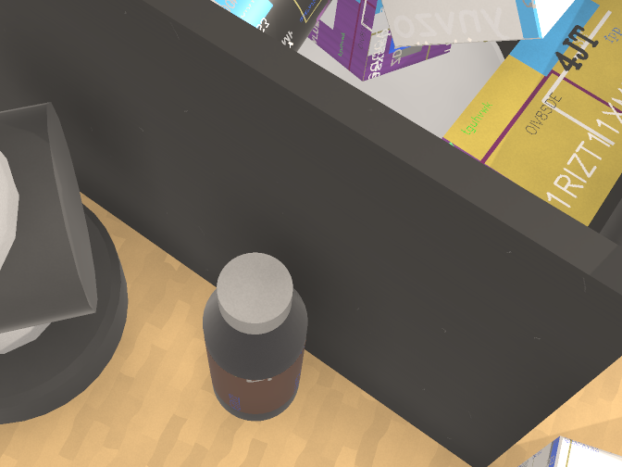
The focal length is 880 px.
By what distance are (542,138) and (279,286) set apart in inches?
4.70

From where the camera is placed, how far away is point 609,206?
1.669ft

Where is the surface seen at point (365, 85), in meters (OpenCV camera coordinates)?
(0.033, -0.089, 0.531)

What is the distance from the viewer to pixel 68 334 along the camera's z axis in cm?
42.4

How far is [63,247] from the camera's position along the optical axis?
34.2 cm

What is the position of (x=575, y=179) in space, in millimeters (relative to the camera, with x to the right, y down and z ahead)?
(102, -21, 343)

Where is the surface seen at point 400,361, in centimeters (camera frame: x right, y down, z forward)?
(4.0, 5.7, 39.2)

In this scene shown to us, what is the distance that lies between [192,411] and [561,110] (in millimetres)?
232

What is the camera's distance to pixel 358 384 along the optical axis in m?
0.453

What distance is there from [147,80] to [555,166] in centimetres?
16.0

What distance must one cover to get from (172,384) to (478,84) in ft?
0.798

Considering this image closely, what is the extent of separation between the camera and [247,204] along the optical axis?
1.182ft

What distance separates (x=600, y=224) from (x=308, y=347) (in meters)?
0.182

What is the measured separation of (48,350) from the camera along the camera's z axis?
0.420 m

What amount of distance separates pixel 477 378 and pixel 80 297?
6.48 inches

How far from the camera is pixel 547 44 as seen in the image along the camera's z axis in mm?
376

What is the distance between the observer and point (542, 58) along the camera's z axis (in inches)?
14.64

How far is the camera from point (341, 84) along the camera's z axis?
272mm
